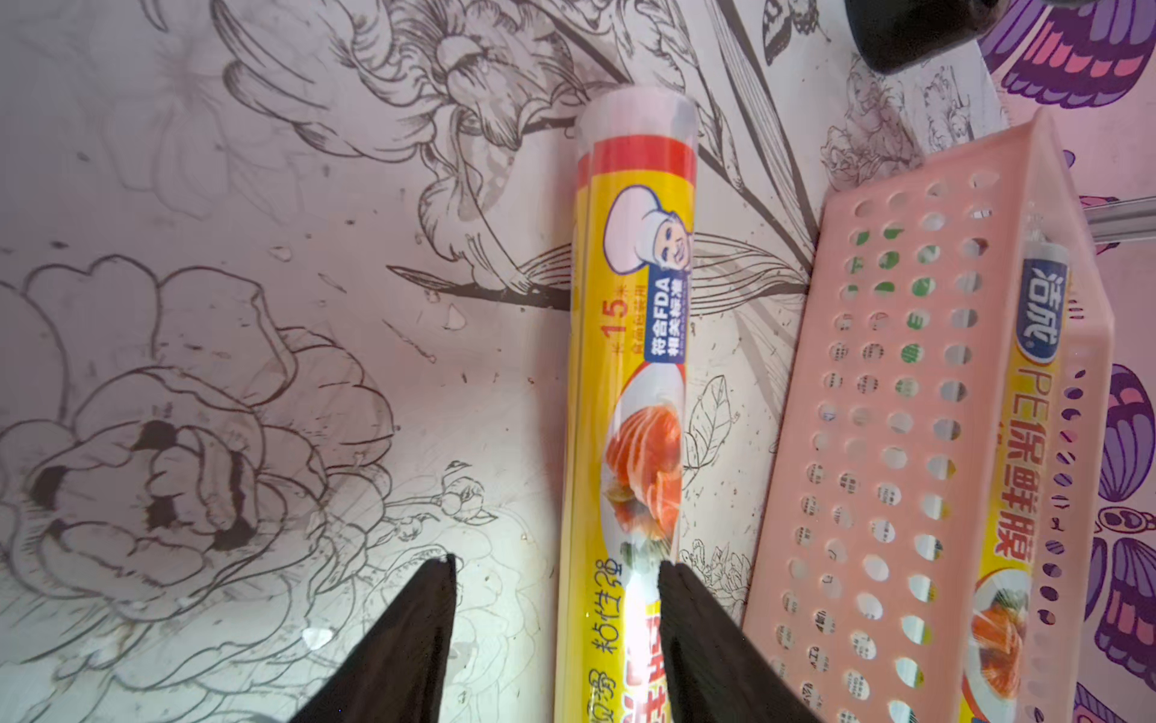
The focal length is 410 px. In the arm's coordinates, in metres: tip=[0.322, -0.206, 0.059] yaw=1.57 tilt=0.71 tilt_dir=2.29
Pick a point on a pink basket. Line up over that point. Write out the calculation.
Pink basket: pixel (909, 322)
Where the gripper would land: (483, 514)
Offset right in the image ≈ 0.182 m
Offset up in the image ≈ 0.061 m
Image right, in the arm's axes = (cos(yaw), sin(yaw)) = (cos(1.57), sin(1.57)) = (0.001, 1.000)
Image up, in the arm's axes = (-sin(yaw), cos(yaw)) = (-1.000, 0.001)
Move = offset right · image right + offset up · image up = 0.182 · (0.001, 1.000) + 0.061 · (-1.000, 0.001) = (-0.061, 0.182) m
New position = tip + move = (0.322, -0.206) + (-0.061, 0.182) = (0.261, -0.024) m
Length of the move = √((-0.061)² + 0.182²) = 0.192 m
Lined up already (within 0.02 m)? 0.192 ≥ 0.02, so no
